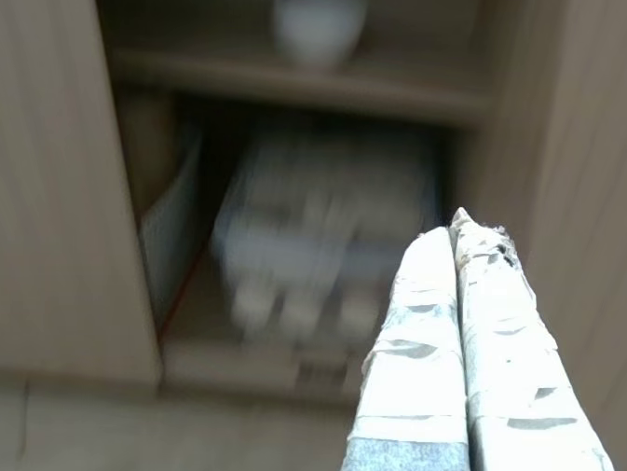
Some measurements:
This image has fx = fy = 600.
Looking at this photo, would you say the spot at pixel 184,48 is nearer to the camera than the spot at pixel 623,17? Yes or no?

No.

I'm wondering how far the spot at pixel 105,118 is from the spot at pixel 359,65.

30.4 centimetres.

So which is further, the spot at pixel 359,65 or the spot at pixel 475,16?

The spot at pixel 475,16.

